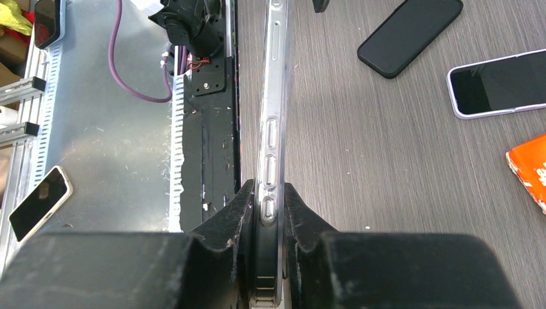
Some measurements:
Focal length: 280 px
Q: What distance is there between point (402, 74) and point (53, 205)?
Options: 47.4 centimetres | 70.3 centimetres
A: 70.3 centimetres
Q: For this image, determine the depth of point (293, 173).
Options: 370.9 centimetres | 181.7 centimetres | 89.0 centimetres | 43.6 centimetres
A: 43.6 centimetres
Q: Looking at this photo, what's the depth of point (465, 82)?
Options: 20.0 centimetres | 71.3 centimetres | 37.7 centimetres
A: 37.7 centimetres
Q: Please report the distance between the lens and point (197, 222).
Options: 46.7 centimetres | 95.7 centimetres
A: 46.7 centimetres
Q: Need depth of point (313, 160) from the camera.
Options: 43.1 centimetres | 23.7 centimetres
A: 43.1 centimetres
